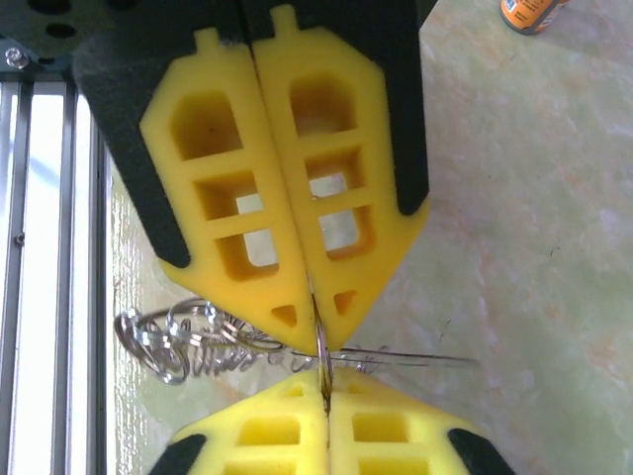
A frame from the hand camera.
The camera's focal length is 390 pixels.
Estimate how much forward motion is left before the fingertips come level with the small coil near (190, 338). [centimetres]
approx. 12.3 cm
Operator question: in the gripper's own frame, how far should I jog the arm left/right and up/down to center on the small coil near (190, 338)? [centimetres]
left by 8.2 cm / down by 8.6 cm
